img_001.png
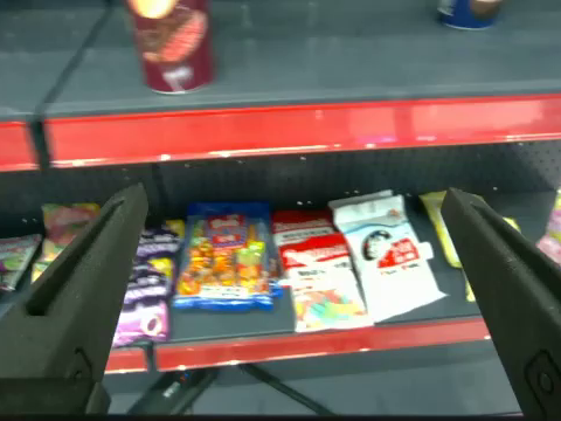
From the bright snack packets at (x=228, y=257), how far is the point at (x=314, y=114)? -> I'd say 411 millimetres.
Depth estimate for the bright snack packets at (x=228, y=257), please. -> Maybe 680 millimetres.
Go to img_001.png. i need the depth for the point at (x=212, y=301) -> Roughly 622 millimetres.
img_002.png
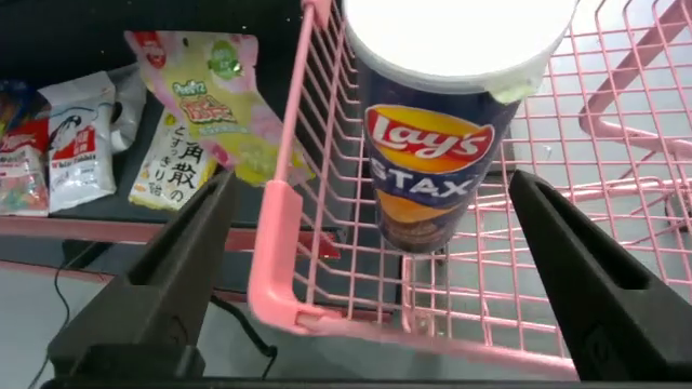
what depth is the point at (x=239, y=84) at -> Its depth is about 318 millimetres.
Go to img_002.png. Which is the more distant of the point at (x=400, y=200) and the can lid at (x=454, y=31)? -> I'd go with the point at (x=400, y=200).
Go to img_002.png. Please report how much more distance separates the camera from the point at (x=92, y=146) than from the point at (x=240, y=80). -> Around 240 millimetres deeper.
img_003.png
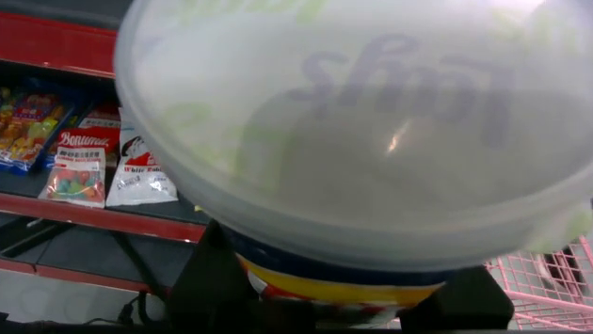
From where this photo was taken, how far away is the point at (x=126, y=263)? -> I'd say 937 millimetres.
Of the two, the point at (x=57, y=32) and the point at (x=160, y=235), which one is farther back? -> The point at (x=160, y=235) is deeper.
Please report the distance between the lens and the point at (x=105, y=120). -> Depth: 700 millimetres.
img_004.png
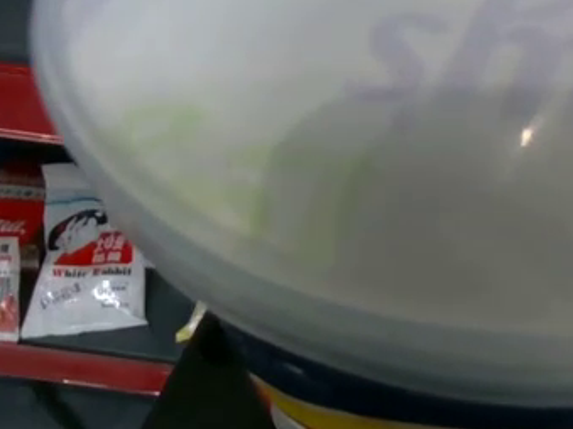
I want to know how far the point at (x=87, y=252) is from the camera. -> The depth is 687 millimetres.
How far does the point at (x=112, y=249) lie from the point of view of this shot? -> Close to 687 millimetres.
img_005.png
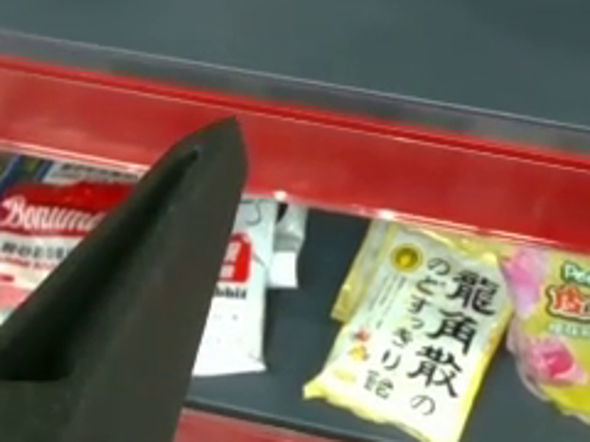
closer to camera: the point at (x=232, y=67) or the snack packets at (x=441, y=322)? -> The point at (x=232, y=67) is the nearer one.
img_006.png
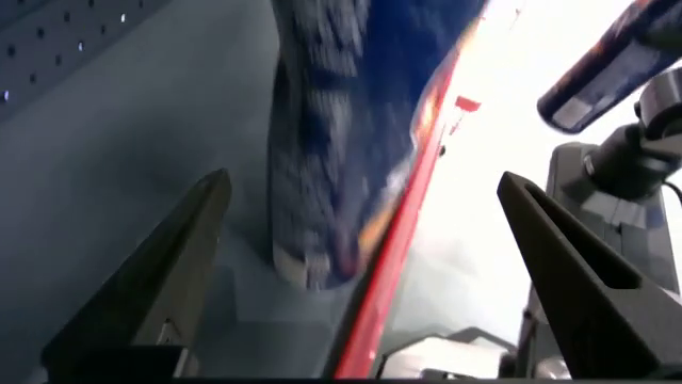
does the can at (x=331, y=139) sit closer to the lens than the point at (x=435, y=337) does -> Yes.
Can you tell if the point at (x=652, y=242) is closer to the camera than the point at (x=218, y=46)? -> No.
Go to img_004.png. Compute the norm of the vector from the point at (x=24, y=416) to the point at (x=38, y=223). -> Looks like 487 millimetres.
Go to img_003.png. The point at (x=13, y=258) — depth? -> Maybe 928 millimetres.
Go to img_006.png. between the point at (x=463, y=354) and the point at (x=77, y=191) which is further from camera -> That would be the point at (x=463, y=354).
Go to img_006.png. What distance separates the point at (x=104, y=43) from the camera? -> It's 321 millimetres away.
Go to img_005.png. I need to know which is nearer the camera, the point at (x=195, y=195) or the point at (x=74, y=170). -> Should be the point at (x=195, y=195).
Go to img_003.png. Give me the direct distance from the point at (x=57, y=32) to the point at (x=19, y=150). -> Approximately 525 millimetres.
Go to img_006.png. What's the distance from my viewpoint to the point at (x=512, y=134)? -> Roughly 1659 millimetres.
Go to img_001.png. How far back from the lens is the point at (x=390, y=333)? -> Estimated at 644 millimetres.
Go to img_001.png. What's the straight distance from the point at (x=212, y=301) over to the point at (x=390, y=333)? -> Somewhere around 303 millimetres.
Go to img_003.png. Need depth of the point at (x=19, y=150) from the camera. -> Looks like 623 millimetres.
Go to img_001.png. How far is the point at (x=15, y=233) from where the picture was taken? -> The depth is 782 millimetres.
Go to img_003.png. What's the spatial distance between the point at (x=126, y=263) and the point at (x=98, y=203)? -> That's roughly 420 millimetres.
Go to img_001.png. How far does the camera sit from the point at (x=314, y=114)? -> Looks like 324 millimetres.
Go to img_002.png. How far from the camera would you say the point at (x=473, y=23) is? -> Roughly 103 millimetres from the viewpoint.
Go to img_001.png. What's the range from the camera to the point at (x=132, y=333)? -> I'd estimate 593 millimetres.
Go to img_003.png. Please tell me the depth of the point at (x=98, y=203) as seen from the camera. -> Roughly 606 millimetres.
